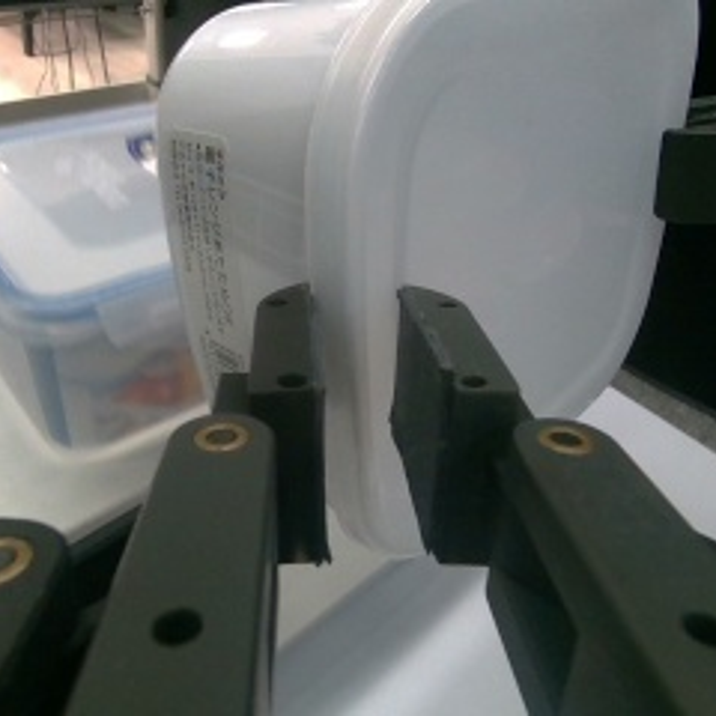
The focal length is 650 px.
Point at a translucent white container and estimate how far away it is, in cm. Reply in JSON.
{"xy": [413, 141], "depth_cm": 11.9}
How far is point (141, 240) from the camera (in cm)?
19.6
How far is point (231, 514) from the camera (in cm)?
6.4
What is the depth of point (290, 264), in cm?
14.3
